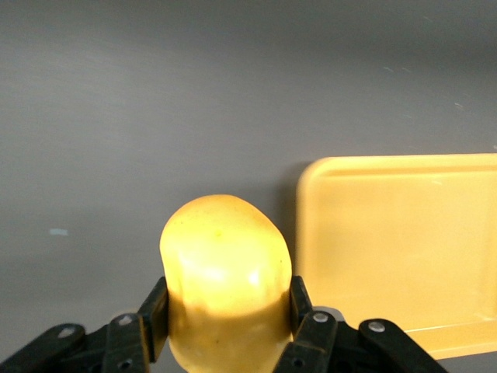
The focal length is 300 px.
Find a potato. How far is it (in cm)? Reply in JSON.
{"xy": [225, 252], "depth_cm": 12.7}
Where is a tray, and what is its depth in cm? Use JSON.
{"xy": [397, 231], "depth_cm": 37.3}
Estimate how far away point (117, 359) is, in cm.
8.6
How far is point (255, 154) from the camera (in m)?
0.333
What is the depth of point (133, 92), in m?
0.304
